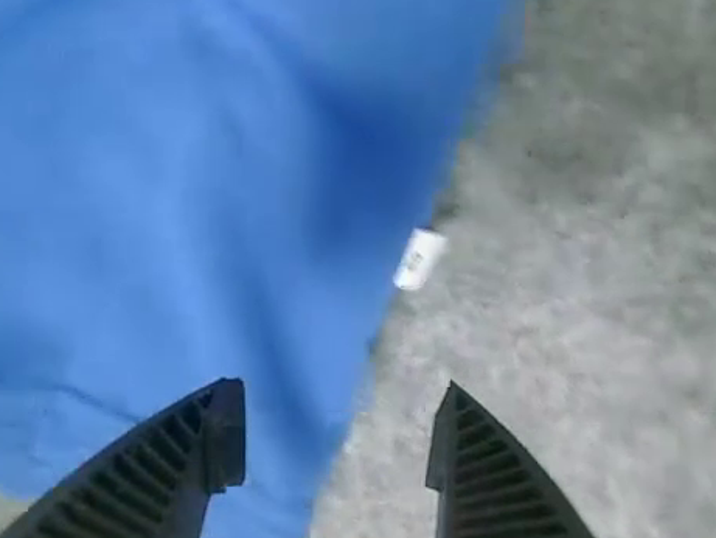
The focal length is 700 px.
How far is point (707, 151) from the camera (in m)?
0.162
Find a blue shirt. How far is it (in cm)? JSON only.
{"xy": [123, 148], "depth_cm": 17.7}
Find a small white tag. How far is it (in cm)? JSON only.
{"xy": [415, 257], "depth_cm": 17.5}
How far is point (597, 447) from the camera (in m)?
0.182
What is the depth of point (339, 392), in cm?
18.6
